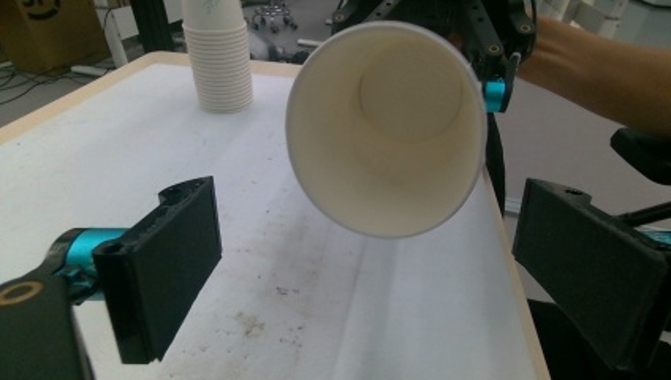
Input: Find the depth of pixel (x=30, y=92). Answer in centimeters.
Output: 183.0
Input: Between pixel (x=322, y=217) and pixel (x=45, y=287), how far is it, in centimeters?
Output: 24.3
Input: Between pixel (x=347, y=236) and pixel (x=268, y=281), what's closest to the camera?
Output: pixel (x=268, y=281)
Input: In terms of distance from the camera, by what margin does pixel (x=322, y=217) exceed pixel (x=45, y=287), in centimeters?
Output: 24.0
